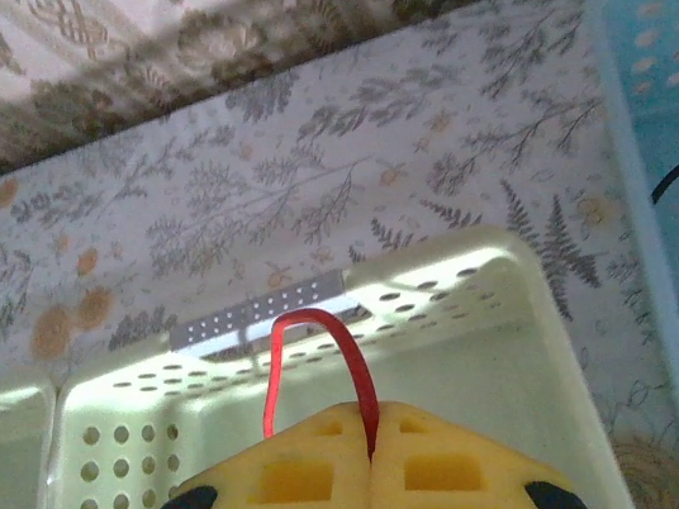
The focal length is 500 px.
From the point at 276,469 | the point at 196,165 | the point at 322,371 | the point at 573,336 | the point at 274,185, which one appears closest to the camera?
the point at 276,469

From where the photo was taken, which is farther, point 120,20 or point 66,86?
point 66,86

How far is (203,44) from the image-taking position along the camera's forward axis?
33.7cm

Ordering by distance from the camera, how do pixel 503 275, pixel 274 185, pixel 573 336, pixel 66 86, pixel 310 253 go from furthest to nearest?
pixel 66 86
pixel 274 185
pixel 310 253
pixel 573 336
pixel 503 275

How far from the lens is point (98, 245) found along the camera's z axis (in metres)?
0.368

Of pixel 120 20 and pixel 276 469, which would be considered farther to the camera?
pixel 120 20

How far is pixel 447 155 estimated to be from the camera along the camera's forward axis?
268 mm

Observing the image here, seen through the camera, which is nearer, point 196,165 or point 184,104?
point 196,165

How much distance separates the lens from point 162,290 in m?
0.328

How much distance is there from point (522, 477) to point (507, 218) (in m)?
0.194

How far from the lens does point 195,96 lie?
0.384m

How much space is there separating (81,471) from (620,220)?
259mm

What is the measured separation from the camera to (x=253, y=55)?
0.347 metres

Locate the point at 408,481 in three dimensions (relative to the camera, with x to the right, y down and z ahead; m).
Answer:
(0.010, 0.031, 0.068)

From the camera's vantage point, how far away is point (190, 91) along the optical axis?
1.247ft

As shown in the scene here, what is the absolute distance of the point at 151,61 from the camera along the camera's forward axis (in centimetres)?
35.0

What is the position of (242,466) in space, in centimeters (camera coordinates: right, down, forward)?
(-1.4, 3.0, 7.1)

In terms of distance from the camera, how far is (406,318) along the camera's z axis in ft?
0.668

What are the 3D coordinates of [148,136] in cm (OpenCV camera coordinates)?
(-14.5, -9.1, 38.2)

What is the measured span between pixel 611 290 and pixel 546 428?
0.067m

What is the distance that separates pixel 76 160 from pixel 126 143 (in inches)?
2.13

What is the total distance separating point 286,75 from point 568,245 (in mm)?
217

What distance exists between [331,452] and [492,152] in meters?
0.217
